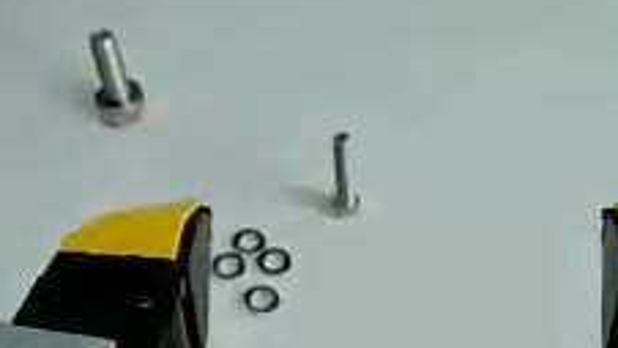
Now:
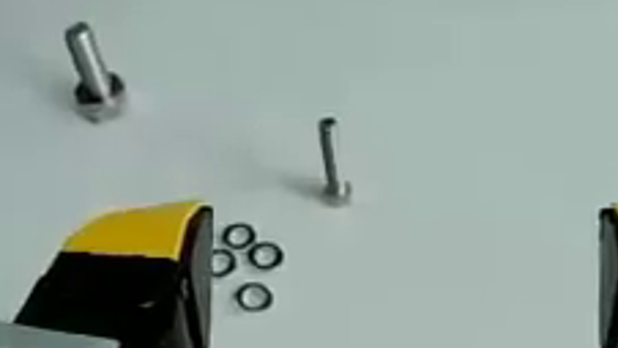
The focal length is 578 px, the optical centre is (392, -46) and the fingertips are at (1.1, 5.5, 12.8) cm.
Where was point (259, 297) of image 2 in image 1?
[266, 299]
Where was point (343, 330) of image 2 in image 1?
[347, 335]
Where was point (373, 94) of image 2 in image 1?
[383, 114]
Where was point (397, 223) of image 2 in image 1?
[405, 236]
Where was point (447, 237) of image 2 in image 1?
[451, 251]
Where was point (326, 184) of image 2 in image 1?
[335, 196]
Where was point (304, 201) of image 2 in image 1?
[313, 210]
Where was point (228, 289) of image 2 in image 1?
[236, 291]
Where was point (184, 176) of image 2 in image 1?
[196, 184]
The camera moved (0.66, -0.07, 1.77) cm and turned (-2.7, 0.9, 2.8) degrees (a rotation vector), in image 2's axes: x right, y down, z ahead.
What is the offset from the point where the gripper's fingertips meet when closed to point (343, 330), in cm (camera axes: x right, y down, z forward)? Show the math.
Same point in image 1: (347, 335)
Lens distortion: too large to triangulate
Depth ≈ 23.6 cm
Right of the camera ≈ -2.4 cm
Down from the camera ≈ 18.1 cm
From the fingertips = (right, down, depth) - fingertips = (-2.4, 18.1, 23.6) - (1.1, 5.5, 12.8) = (-3.5, 12.6, 10.8) cm
Between the fingers? no
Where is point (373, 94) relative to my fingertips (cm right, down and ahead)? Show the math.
Same point in image 1: (383, 114)
Lens distortion: small
Without the rotation = (383, 114) rotated by (2.7, -0.9, -2.8) degrees = (381, 86)
Parallax in x = 381 - 373 = 8 px, too small to triangulate
Depth ≈ 39.0 cm
Right of the camera ≈ -1.3 cm
Down from the camera ≈ 9.6 cm
From the fingertips = (right, down, depth) - fingertips = (-1.3, 9.6, 39.0) - (1.1, 5.5, 12.8) = (-2.4, 4.1, 26.2) cm
Between the fingers? no
